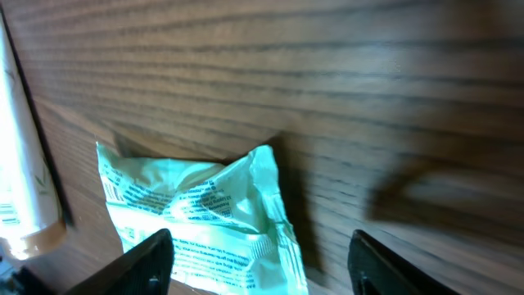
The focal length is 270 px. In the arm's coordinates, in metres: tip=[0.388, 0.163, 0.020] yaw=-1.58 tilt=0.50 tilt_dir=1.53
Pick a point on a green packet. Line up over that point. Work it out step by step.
Green packet: pixel (214, 201)
Spot straight below the gripper: (283, 212)
Gap right in the picture ≈ -0.027 m
Gap up in the picture ≈ 0.004 m
Picture right, in the arm's axes = (cos(yaw), sin(yaw)) = (cos(-1.58), sin(-1.58)) = (-0.009, -1.000)
Picture up, in the arm's axes = (-sin(yaw), cos(yaw)) = (1.000, -0.009)
Move = gap right × picture right + gap up × picture up = -0.027 × (-0.009, -1.000) + 0.004 × (1.000, -0.009) = (0.004, 0.027) m
Target = tip + move = (0.388, 0.163) + (0.004, 0.027) = (0.392, 0.190) m
Length of the move = √(0.004² + 0.027²) = 0.027 m
Lined up already (within 0.02 m)? 0.027 ≥ 0.02, so no
